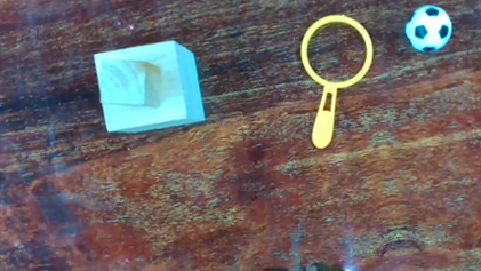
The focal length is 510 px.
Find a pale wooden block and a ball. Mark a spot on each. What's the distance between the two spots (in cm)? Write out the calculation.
Pale wooden block: at (149, 87), depth ~ 34.8 cm
Ball: at (429, 28), depth ~ 38.7 cm
Gap in the image plane ~ 20.3 cm
Depth gap = 38.7 - 34.8 = 3.9 cm
Total distance = sqrt(gap in the image plane**2 + depth gap**2) = sqrt(20.3**2 + 3.9**2) = 20.7 cm
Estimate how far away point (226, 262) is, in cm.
42.7
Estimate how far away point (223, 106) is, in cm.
42.7
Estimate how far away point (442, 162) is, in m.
0.420
